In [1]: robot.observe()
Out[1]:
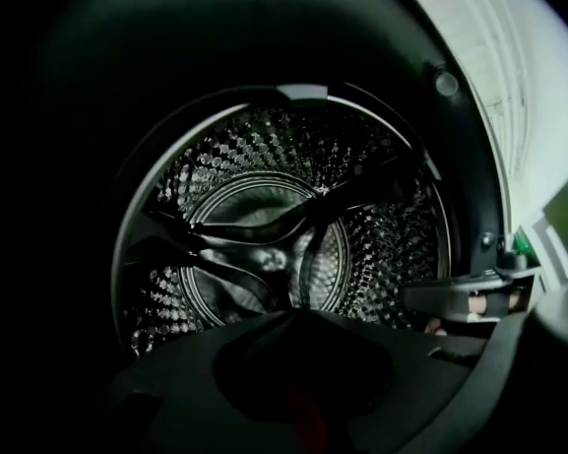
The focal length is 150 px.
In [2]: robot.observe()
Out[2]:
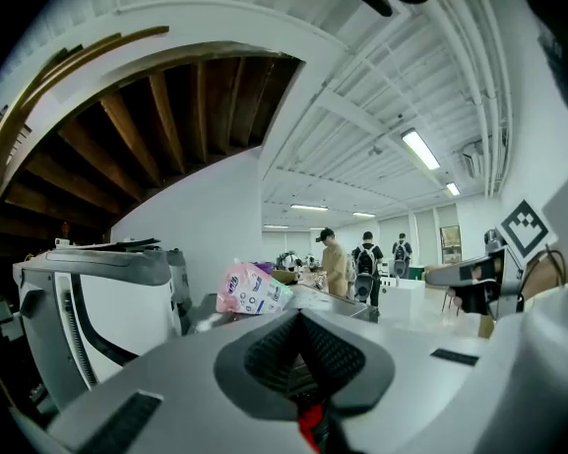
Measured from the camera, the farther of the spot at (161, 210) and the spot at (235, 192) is the spot at (235, 192).
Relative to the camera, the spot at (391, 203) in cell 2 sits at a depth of 4.097 m.
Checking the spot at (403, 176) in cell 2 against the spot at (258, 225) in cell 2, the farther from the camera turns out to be the spot at (403, 176) in cell 2.
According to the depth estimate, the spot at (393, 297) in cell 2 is 2.219 m from the camera.
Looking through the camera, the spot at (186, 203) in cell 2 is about 1.520 m away.
